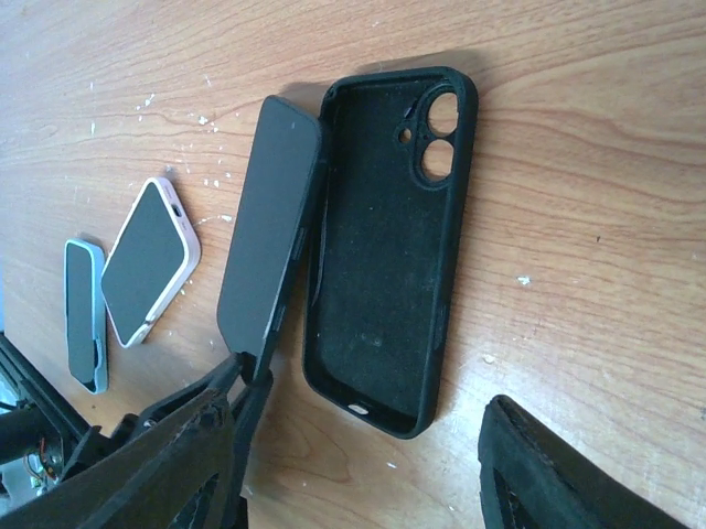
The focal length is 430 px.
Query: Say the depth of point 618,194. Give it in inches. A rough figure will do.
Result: Approx. 5 in
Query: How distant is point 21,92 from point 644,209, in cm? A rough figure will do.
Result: Approx. 69 cm
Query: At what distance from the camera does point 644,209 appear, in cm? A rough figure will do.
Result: Approx. 13 cm
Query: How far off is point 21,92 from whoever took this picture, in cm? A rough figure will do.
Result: Approx. 54 cm
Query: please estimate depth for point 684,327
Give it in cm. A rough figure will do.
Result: Approx. 13 cm
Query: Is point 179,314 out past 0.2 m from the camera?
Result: Yes
